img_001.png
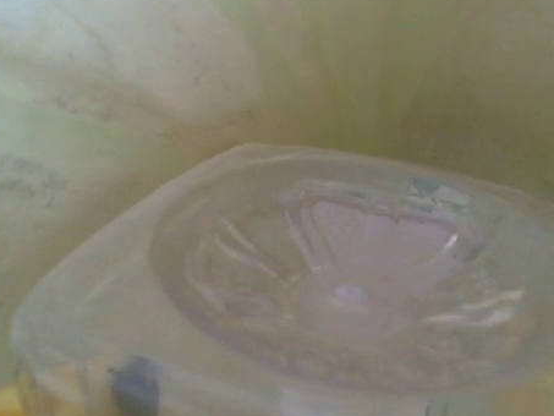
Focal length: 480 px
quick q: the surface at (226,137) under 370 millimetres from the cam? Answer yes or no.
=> yes
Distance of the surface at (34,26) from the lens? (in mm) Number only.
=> 113
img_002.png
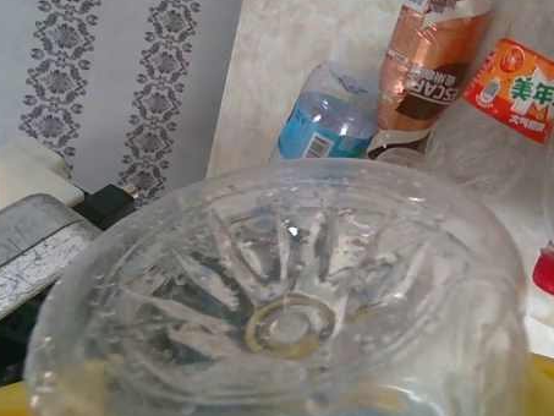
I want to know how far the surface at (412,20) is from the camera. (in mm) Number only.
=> 309
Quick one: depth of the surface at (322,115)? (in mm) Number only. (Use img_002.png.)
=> 384
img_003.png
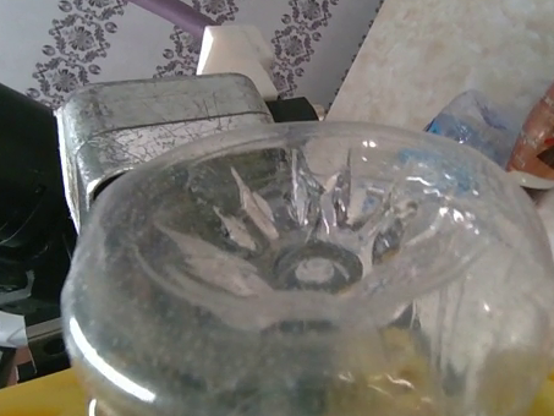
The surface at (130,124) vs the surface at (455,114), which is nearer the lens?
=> surface at (130,124)
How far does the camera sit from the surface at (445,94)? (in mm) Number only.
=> 506
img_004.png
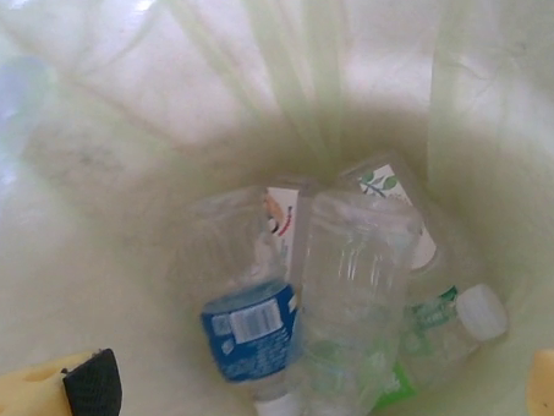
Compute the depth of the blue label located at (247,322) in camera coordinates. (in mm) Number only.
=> 303
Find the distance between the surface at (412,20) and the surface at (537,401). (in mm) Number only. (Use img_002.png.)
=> 287
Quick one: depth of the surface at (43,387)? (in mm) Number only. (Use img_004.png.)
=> 78
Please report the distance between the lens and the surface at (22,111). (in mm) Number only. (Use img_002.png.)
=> 638
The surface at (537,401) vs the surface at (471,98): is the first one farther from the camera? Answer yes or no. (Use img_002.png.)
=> no
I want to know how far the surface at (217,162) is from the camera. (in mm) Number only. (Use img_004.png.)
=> 334
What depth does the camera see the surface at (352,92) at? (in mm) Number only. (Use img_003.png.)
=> 671
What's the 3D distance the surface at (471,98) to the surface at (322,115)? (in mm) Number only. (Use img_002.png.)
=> 137
